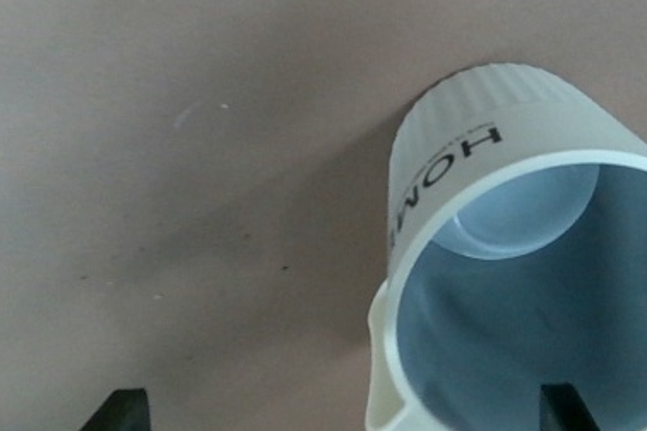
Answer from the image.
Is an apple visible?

no

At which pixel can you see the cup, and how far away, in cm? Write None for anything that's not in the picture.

(558,289), 21.5 centimeters

